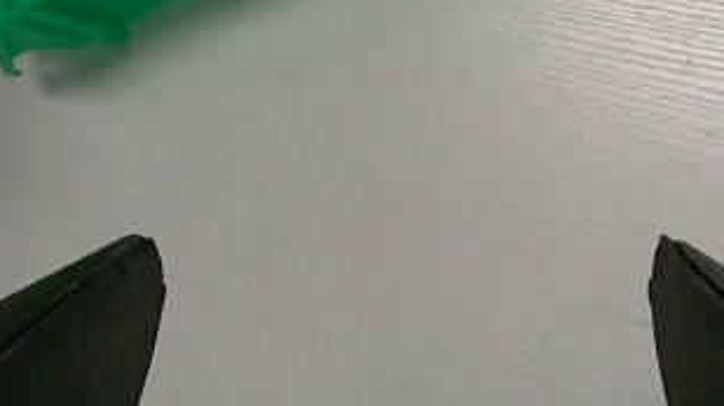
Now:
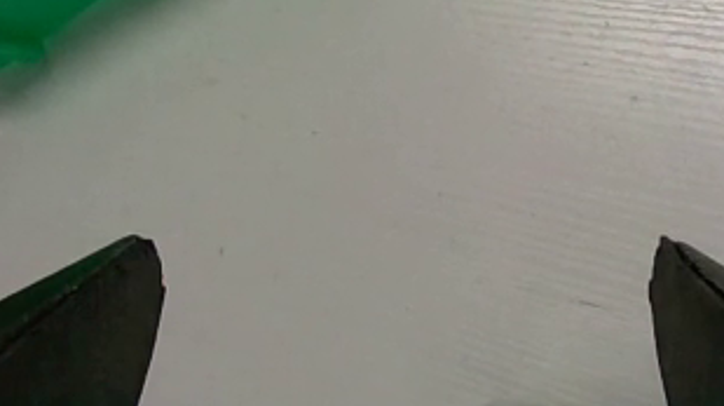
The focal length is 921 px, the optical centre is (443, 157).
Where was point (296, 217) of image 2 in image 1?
[365, 215]
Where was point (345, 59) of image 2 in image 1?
[429, 69]
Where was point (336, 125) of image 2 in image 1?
[414, 131]
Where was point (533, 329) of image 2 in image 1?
[591, 344]
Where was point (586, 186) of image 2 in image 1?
[656, 212]
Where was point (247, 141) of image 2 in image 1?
[323, 139]
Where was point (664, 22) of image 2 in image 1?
out of view
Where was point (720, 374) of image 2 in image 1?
on the gripper
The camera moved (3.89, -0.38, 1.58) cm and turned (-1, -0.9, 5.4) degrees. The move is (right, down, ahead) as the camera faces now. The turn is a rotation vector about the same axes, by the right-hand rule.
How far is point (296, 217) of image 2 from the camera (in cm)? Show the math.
Same point in image 1: (365, 215)
Lens distortion: small
Without the rotation = (365, 215) rotated by (1, 0.9, -5.4) degrees = (385, 205)
Disparity in x = 385 - 296 = 89 px
Pixels from centre = 385 - 443 = -58 px
Depth = (focal length * move right - pixels from centre * move ahead) / disparity = (921 * 3.89 - (-58) * 1.58) / 89 = (3582.69 - (-91.64)) / 89 = 3674.33 / 89 = 41.3 cm
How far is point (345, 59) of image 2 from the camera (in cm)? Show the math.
Same point in image 1: (429, 69)
Lens distortion: small
Without the rotation = (429, 69) rotated by (1, 0.9, -5.4) degrees = (434, 54)
Disparity in x = 434 - 345 = 89 px
Pixels from centre = 434 - 443 = -9 px
Depth = (focal length * move right - pixels from centre * move ahead) / disparity = (921 * 3.89 - (-9) * 1.58) / 89 = (3582.69 - (-14.22)) / 89 = 3596.91 / 89 = 40.4 cm
